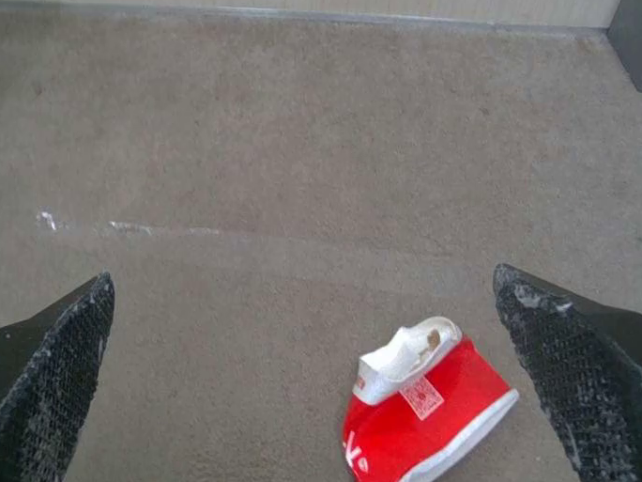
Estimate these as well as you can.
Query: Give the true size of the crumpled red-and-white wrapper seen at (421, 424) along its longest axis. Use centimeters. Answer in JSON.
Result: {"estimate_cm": 14.6}
